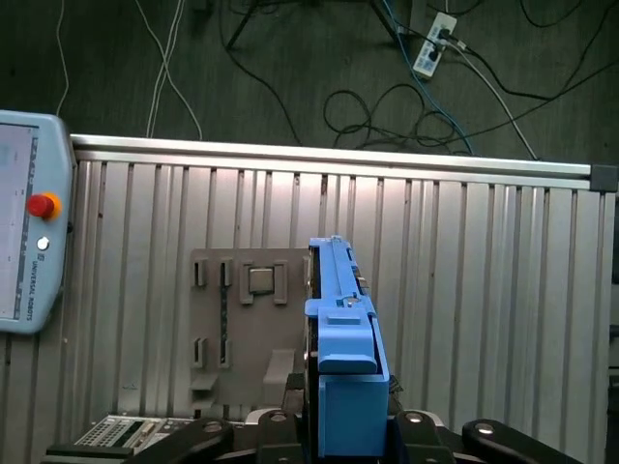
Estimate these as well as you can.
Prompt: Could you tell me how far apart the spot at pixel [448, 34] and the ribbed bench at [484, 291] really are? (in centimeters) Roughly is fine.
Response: Straight line: 115 centimeters.

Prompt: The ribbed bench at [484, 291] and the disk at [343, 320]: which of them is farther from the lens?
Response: The more distant is the ribbed bench.

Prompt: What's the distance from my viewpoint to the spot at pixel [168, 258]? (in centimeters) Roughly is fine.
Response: Depth: 55 centimeters.

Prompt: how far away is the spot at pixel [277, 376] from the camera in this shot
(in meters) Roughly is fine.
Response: About 0.41 meters from the camera.

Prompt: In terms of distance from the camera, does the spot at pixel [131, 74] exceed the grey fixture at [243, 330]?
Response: yes

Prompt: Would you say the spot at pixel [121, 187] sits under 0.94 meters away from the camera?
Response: yes

